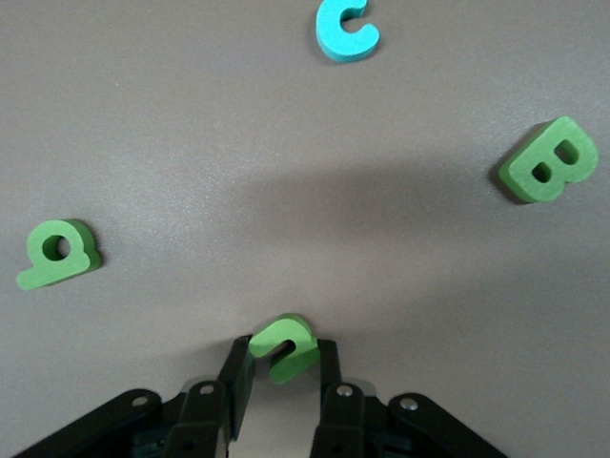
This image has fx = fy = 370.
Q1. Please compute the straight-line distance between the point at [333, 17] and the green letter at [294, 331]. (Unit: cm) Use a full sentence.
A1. The distance of the point at [333, 17] from the green letter at [294, 331] is about 12.2 cm.

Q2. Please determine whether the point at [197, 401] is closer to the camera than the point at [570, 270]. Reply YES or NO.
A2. YES.

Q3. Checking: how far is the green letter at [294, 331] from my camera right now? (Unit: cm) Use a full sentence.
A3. The distance between the camera and the green letter at [294, 331] comes out to 15.0 cm.

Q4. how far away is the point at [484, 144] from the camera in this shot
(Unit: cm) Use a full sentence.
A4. The point at [484, 144] has a depth from the camera of 14.8 cm.

